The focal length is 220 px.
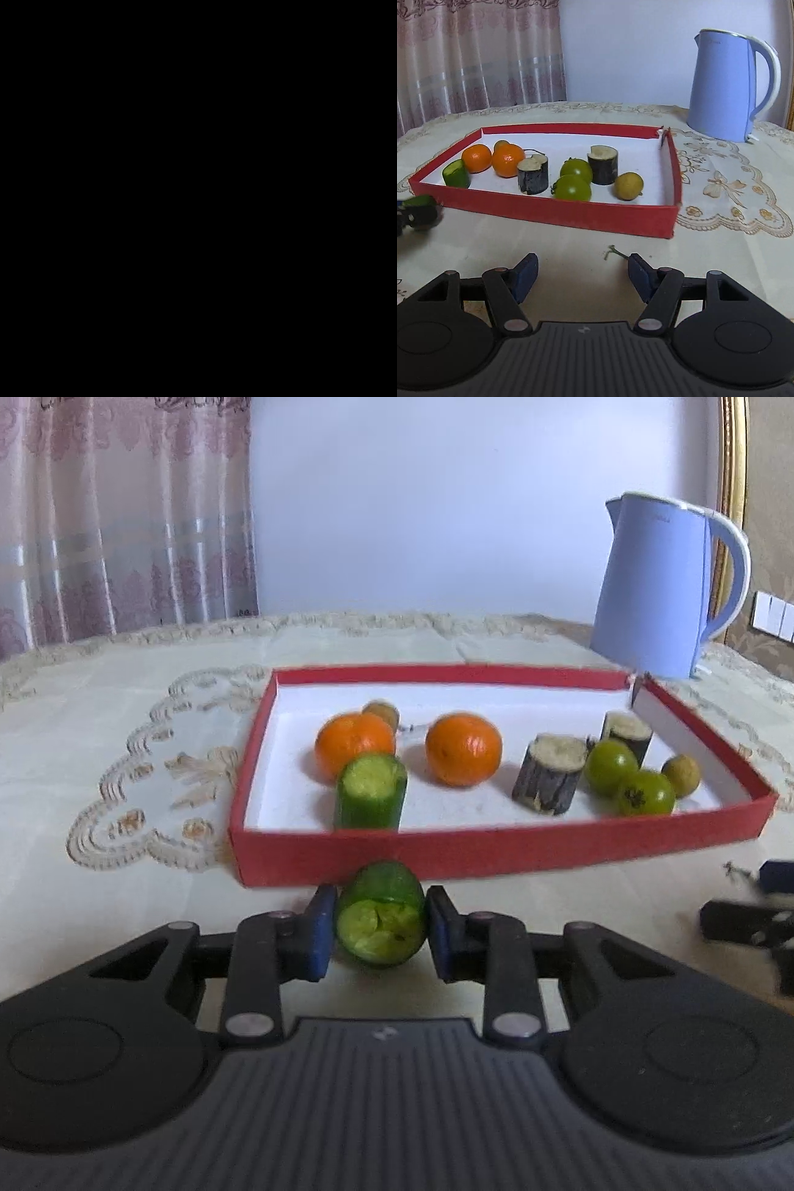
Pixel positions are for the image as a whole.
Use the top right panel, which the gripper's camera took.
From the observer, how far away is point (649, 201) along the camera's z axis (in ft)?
0.766

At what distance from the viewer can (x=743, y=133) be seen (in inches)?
15.49

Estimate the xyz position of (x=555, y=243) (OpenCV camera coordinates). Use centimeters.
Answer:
(-3.3, 3.8, 18.9)

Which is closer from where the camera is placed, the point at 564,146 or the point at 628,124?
the point at 564,146

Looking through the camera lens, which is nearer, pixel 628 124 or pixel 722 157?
pixel 722 157

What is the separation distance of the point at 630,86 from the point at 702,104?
807mm

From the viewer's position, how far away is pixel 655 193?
24.6cm

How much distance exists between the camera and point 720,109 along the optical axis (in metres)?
0.385

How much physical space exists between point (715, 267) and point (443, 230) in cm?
26.0

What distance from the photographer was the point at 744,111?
0.367 m

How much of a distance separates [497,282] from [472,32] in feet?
3.866

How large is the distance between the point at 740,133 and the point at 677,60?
28.68 inches

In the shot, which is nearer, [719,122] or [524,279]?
[524,279]

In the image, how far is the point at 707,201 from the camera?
236mm

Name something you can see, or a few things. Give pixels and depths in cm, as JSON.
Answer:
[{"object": "small green stem", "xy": [614, 250], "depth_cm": 18.3}, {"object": "embroidered tablecloth", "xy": [738, 244], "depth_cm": 17.9}]

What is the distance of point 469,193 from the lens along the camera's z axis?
20.0 centimetres

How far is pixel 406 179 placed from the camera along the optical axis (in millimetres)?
300

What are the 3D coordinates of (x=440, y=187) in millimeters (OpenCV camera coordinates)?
(-168, -13, 206)
